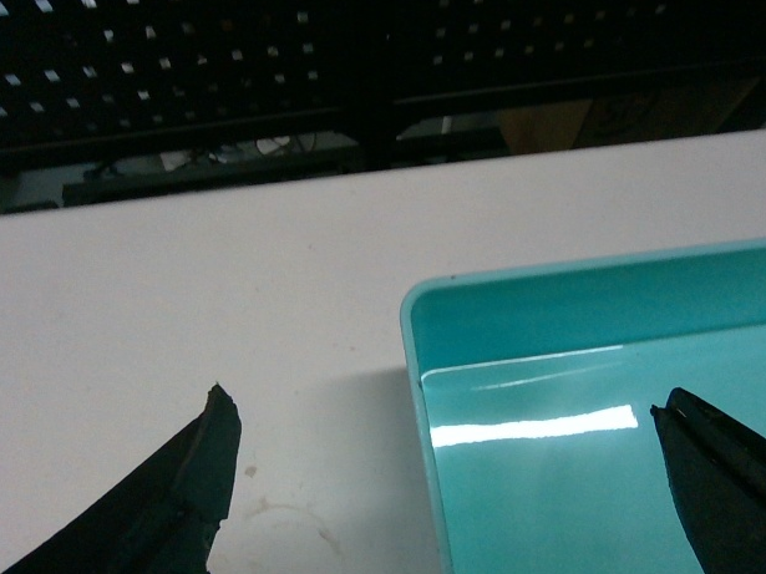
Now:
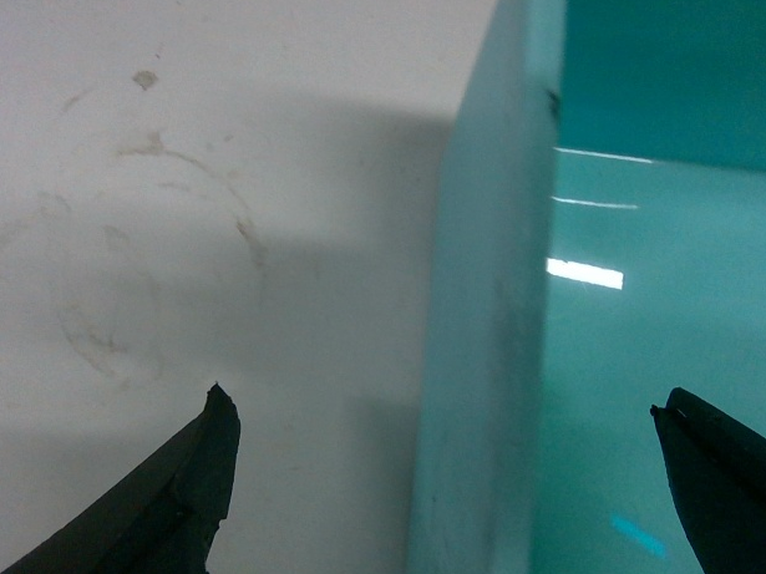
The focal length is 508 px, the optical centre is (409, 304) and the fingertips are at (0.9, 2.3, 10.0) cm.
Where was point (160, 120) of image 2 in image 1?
[263, 490]
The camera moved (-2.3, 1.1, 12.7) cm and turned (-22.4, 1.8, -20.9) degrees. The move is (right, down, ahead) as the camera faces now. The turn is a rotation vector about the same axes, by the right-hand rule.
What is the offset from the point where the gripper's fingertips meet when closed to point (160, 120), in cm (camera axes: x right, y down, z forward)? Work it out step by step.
Same point in image 1: (263, 490)
Lens distortion: small
With the camera's turn undone = (263, 490) rotated by (22.4, -1.8, 20.9) degrees = (232, 225)
Parallax in y = 225 − 120 = 105 px
Pixels from centre = 225 − 304 = -79 px
Depth = (focal length × move down − pixels from centre × move ahead) / parallax = (508 × 1.1 − (-79) × 12.7) / 105 = (558.8 − (-1003.3)) / 105 = 1562.1 / 105 = 14.9 cm
Right of the camera = (x − centre x) × depth / focal length = (160 − 409) × 14.9 / 508 = -7.3 cm
Down from the camera = (y − centre y) × depth / focal length = (120 − 304) × 14.9 / 508 = -5.4 cm
Offset = (right, down, depth) − fingertips = (-7.3, -5.4, 14.9) − (0.9, 2.3, 10.0) = (-8.2, -7.7, 4.9) cm
Between the fingers? no
